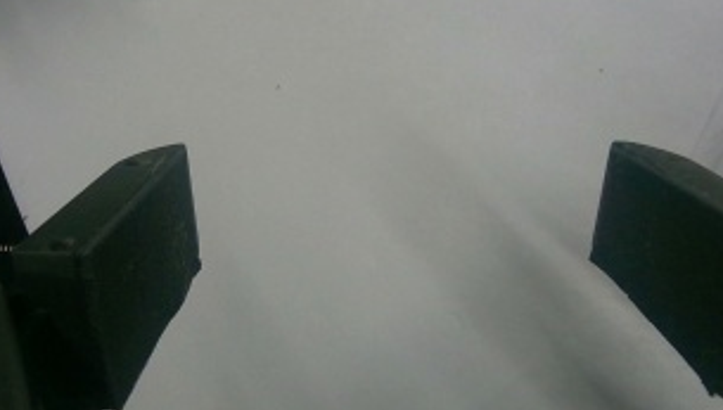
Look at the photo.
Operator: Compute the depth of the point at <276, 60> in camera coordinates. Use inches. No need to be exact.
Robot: I'd estimate 8 inches.
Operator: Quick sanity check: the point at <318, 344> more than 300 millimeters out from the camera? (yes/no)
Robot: No.
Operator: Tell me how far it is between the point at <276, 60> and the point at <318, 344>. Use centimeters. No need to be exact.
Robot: Close to 11 centimeters.
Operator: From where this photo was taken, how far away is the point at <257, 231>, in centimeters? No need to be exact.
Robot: Somewhere near 17 centimeters.
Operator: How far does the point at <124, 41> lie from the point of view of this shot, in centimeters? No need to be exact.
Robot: I'd estimate 24 centimeters.
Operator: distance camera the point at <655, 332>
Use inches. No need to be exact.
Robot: That's 5 inches.
